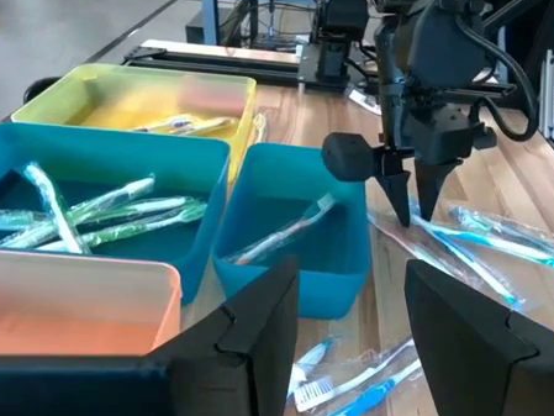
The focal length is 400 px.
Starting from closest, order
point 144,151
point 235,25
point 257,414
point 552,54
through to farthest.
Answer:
point 257,414 < point 144,151 < point 552,54 < point 235,25

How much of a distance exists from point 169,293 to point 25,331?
12.5cm

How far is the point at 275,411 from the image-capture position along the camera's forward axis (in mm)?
75

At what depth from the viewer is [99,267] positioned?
1.043ft

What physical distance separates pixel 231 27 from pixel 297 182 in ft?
5.752

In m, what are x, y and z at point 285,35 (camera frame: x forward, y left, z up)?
(2.793, -0.066, 1.199)

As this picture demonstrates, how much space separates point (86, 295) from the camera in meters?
0.337

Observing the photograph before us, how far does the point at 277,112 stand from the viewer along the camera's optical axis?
2.168ft

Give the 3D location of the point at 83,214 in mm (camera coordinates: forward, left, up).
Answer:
(426, 195, -7)

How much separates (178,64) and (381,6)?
1.645 feet

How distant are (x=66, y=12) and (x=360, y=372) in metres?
4.628

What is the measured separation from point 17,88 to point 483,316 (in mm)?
3202

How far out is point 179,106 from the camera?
652mm

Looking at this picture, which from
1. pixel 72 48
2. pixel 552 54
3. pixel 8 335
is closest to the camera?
pixel 8 335

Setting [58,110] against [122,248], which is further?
[58,110]

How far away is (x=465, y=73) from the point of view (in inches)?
12.24

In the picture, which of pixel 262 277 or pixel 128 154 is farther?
pixel 128 154

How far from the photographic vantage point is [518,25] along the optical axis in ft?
2.304

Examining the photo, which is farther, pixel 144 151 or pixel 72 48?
pixel 72 48

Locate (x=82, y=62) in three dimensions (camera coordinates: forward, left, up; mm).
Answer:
(3043, 1398, 1052)

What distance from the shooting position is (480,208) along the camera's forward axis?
1.567 ft

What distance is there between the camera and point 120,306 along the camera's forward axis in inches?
13.38

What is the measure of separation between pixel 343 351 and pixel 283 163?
21.6 centimetres
